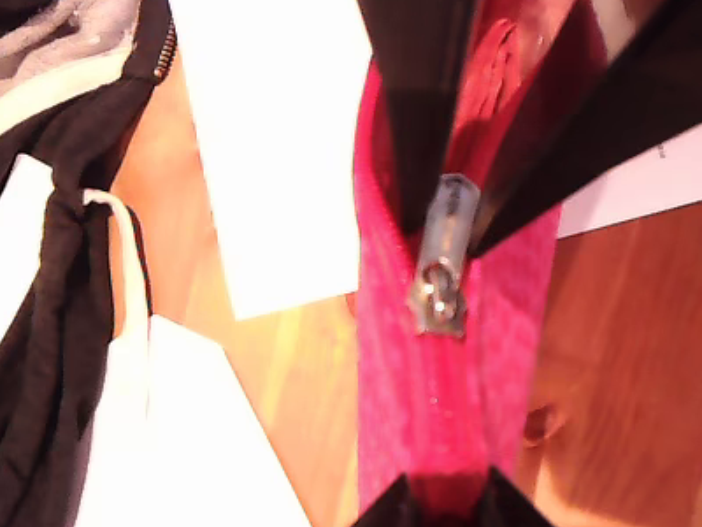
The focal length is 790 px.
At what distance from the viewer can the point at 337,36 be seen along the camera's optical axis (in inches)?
14.31

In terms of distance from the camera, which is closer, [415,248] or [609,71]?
[609,71]

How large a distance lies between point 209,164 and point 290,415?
12.2 cm

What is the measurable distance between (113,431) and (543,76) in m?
0.301

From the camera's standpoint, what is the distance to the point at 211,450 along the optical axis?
0.358 metres

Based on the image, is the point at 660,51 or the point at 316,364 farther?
the point at 316,364

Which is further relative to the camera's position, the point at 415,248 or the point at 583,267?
the point at 583,267

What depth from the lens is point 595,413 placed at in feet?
1.001

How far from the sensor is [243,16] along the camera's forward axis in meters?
0.381

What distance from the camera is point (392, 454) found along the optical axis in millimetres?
135

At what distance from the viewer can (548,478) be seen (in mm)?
308

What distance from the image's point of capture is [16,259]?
39.9 centimetres

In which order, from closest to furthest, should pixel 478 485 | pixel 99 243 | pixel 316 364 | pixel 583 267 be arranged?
1. pixel 478 485
2. pixel 583 267
3. pixel 316 364
4. pixel 99 243

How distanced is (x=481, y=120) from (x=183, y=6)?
0.263 m

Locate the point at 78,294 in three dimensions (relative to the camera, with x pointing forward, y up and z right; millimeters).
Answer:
(377, -15, -124)

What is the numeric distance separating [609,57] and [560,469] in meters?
0.237

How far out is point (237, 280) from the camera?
0.365m

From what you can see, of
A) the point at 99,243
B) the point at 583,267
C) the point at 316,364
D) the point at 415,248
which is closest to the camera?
the point at 415,248

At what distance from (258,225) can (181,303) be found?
2.01 inches

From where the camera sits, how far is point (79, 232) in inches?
14.76

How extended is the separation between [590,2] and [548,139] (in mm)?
22

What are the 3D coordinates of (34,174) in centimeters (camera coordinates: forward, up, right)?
(39.9, 4.1, -15.0)

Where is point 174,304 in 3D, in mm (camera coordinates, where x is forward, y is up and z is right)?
(374, -19, -81)
